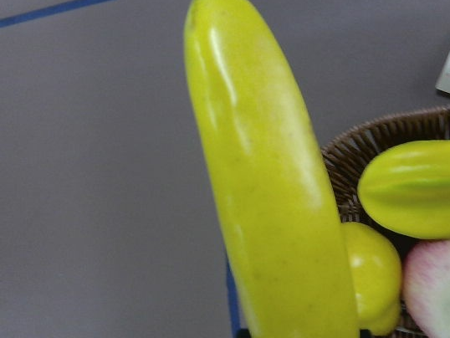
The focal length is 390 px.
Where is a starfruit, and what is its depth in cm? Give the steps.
Location: (422, 189)
Edges: (417, 140), (433, 238)
Size in pixels = sqrt((433 - 417)^2 + (238 - 140)^2) = 99 px
Real size ≈ 7.1 cm
Distance = focal length * real size / size in pixels = 390 * 7.1 / 99 = 28.0 cm
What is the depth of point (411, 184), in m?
0.264
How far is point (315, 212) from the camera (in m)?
0.126
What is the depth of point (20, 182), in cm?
44.2
